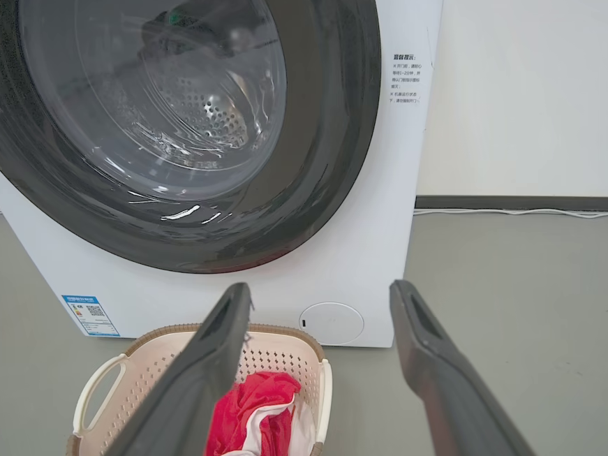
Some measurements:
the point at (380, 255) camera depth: 48.0 cm
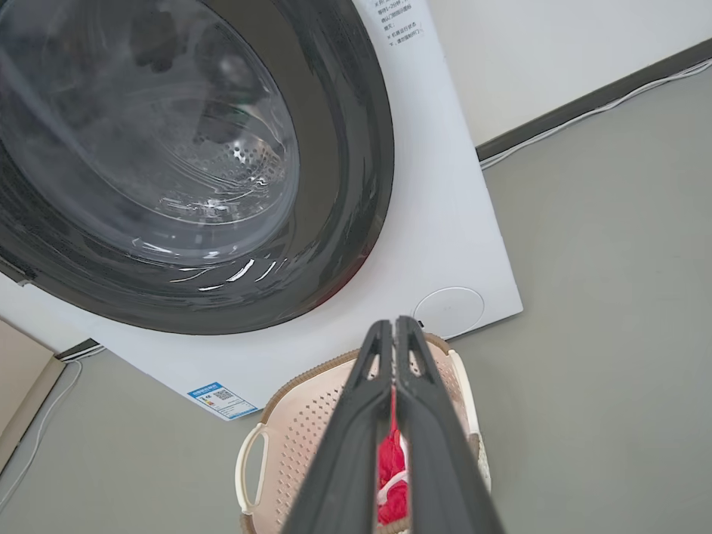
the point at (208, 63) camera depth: 36.6 cm
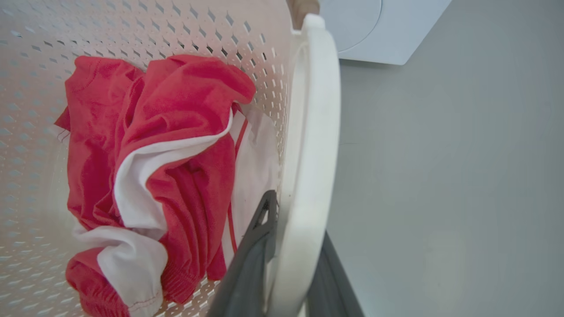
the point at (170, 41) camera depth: 14.5 cm
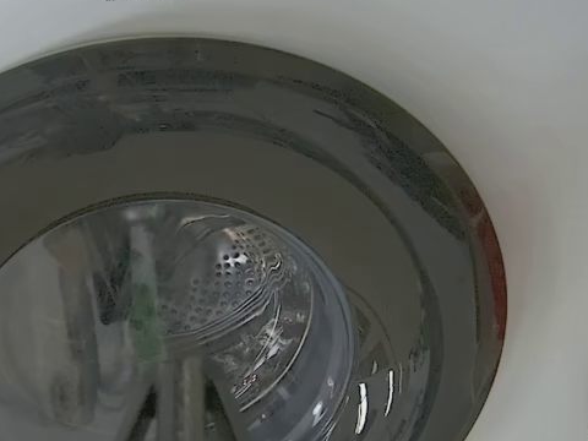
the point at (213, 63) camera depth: 30.7 cm
